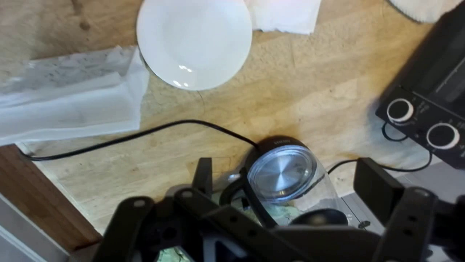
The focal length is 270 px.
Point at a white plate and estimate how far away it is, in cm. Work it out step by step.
Pixel: (194, 32)
Opposite edges: (138, 45), (250, 45)
Size in pixels = 250 - 138 = 112 px
True size ~ 17.3 cm
Depth = focal length * true size / size in pixels = 270 * 17.3 / 112 = 41.7 cm
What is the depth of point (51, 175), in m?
0.494
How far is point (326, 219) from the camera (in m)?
0.402
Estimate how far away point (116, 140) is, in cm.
48.4
